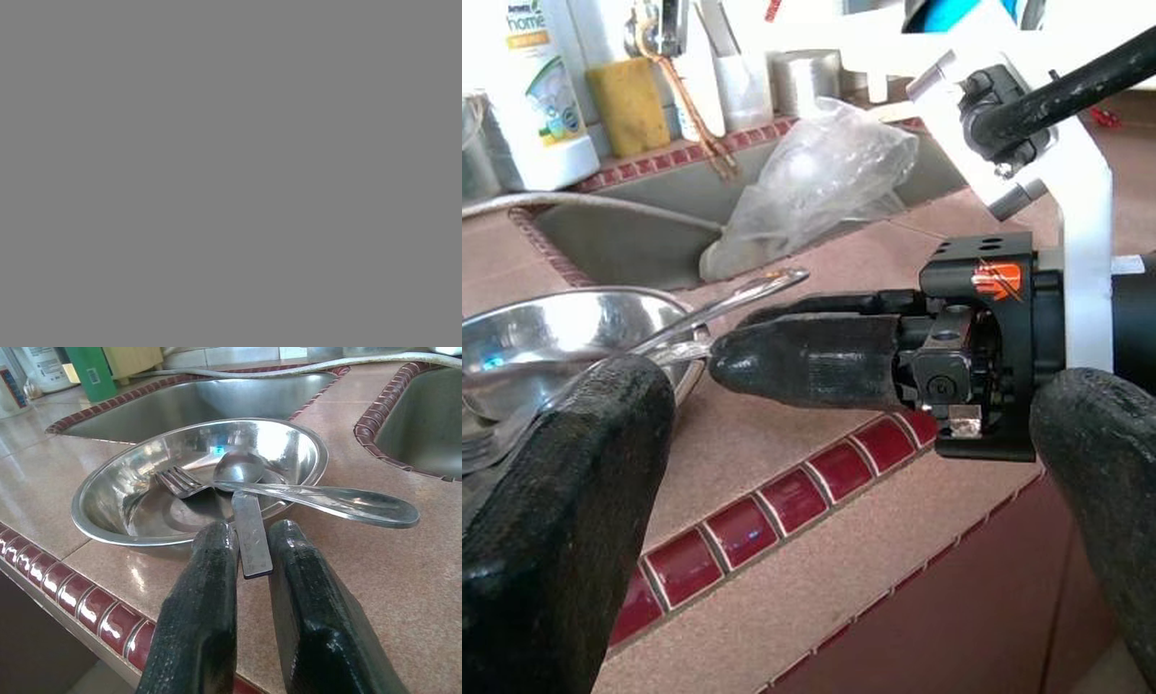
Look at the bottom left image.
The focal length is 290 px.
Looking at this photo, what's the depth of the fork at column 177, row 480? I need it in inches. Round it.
8 inches
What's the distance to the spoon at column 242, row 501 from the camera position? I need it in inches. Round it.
5 inches
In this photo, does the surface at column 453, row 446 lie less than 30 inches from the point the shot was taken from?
yes
